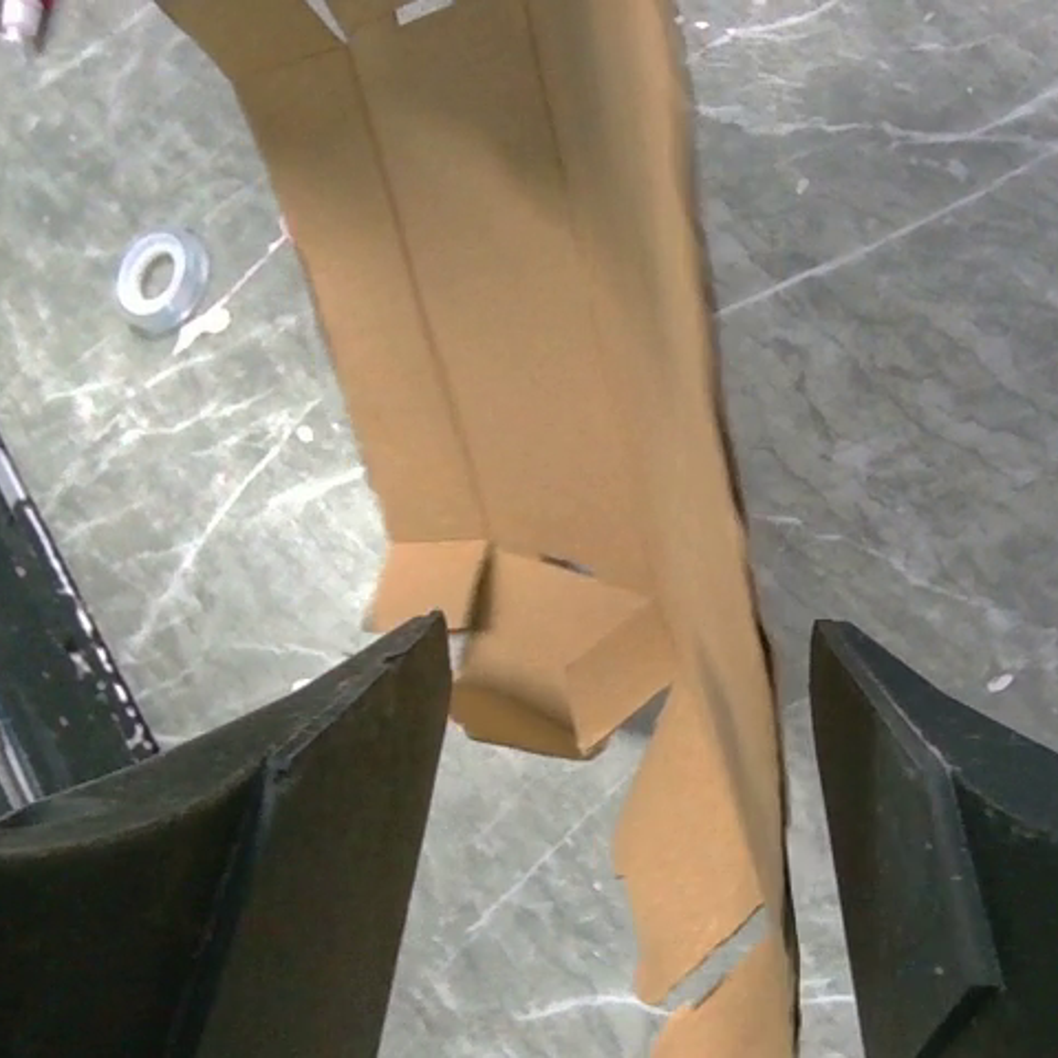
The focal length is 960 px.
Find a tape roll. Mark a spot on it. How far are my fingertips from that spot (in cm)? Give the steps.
Where the fingertips would meet: at (630, 645), depth ~ 14.9 cm
Tape roll: at (159, 309), depth ~ 43.6 cm
Forward = object depth - fingertip depth = 43.6 - 14.9 = 28.7 cm
Right of the fingertips ~ -22.7 cm
Down from the fingertips ~ -11.7 cm
Total distance = sqrt(forward**2 + right**2 + down**2) = sqrt(28.7**2 + (-22.7)**2 + (-11.7)**2) = 38.4 cm
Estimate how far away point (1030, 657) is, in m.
0.298
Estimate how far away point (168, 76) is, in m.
0.468
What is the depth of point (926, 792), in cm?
8.6
